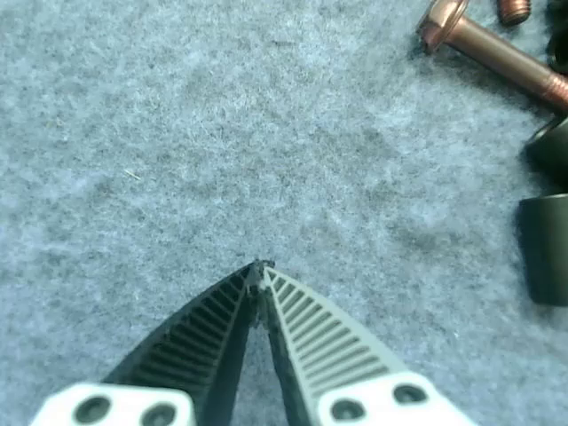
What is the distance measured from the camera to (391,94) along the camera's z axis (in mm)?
142

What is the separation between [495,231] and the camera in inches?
5.35

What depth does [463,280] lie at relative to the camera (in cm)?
13.4

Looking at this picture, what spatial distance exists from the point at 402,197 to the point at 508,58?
0.188ft

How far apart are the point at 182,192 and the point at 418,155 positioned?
0.083 meters

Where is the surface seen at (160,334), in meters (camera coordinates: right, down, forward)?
(-0.030, 0.029, 0.096)

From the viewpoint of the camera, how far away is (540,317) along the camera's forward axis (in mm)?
133

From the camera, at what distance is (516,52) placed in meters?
0.133

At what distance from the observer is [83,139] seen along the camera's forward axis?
0.143 m

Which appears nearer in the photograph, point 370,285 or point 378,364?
point 378,364

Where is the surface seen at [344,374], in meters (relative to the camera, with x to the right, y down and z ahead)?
(0.013, 0.034, 0.084)

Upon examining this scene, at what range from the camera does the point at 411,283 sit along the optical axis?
0.442ft

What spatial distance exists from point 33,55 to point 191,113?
0.063m

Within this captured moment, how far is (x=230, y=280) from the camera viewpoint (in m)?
0.121

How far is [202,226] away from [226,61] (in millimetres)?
60

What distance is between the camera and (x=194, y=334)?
0.098 meters

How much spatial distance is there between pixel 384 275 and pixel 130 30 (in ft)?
0.415

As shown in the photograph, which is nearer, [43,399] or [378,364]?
[378,364]

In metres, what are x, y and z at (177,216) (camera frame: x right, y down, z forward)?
(-0.037, 0.002, 0.139)

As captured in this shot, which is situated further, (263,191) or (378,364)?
(263,191)

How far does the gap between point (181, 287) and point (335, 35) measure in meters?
0.105
